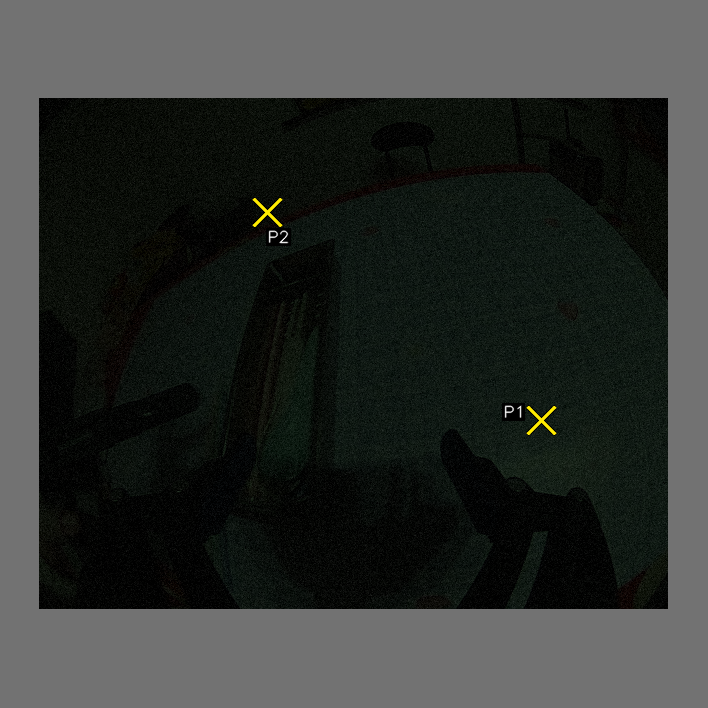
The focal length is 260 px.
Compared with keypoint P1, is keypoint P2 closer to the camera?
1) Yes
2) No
2
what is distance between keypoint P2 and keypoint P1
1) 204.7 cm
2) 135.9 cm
2
